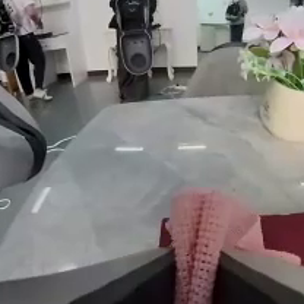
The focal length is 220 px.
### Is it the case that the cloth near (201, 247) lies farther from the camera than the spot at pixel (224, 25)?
nope

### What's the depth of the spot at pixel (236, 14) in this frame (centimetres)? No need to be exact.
396 centimetres

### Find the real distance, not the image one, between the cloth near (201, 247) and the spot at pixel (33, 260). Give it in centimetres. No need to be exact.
17 centimetres

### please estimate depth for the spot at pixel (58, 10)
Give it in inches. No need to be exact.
123 inches

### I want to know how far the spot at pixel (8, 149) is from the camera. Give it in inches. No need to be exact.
3 inches

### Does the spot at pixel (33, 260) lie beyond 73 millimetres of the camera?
yep

